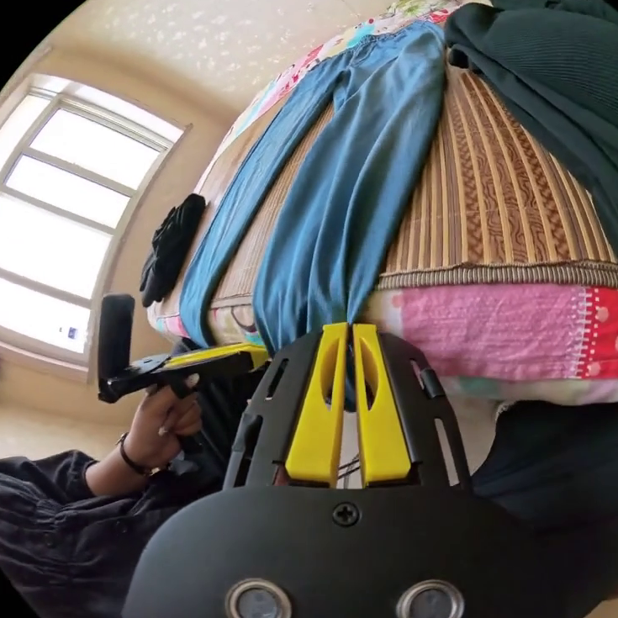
[INFO] range to the point at <531, 333>: 3.0 in
[INFO] the point at <326, 352> camera depth: 3.9 in
[INFO] dist the point at <303, 425> to the point at <447, 159>: 6.9 in
[INFO] farthest of the point at <176, 288> and the point at <447, 159>: the point at <176, 288>
